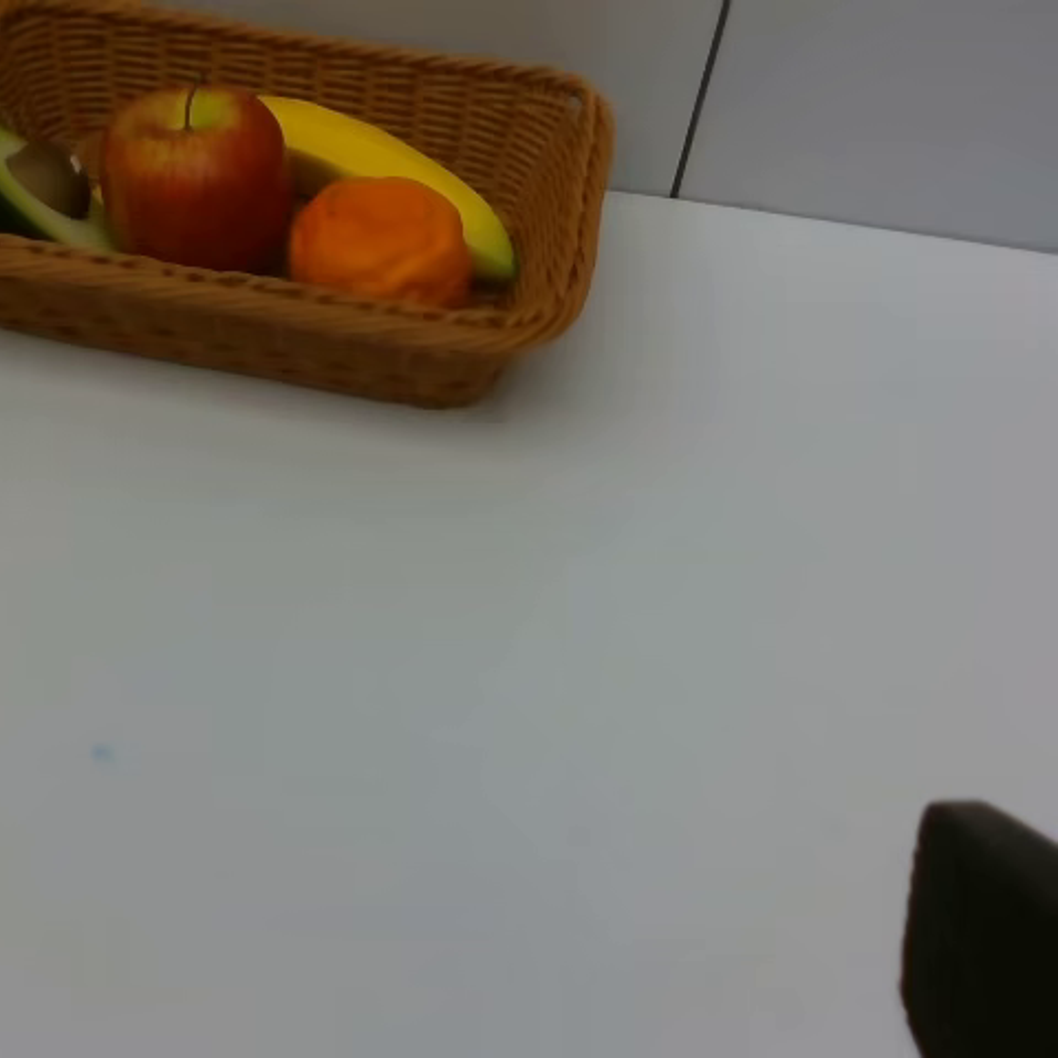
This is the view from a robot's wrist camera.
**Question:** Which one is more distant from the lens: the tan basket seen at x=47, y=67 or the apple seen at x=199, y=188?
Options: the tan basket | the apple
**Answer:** the tan basket

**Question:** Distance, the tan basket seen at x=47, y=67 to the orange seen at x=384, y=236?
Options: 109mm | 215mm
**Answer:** 215mm

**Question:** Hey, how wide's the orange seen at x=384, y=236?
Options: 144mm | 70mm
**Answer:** 70mm

